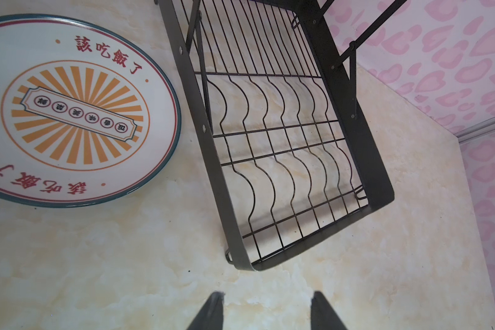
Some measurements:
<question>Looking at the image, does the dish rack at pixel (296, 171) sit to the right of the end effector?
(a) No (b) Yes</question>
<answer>(b) Yes</answer>
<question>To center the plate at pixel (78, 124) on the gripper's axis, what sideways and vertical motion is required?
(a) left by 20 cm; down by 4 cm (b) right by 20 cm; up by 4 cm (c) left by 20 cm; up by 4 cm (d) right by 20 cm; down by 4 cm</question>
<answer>(c) left by 20 cm; up by 4 cm</answer>
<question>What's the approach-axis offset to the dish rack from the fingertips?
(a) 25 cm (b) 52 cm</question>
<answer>(a) 25 cm</answer>
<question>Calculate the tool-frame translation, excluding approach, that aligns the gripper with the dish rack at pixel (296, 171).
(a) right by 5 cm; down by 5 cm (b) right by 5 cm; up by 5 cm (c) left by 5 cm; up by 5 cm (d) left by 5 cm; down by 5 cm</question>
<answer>(a) right by 5 cm; down by 5 cm</answer>
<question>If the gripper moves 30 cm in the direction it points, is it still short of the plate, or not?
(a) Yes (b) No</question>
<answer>(b) No</answer>
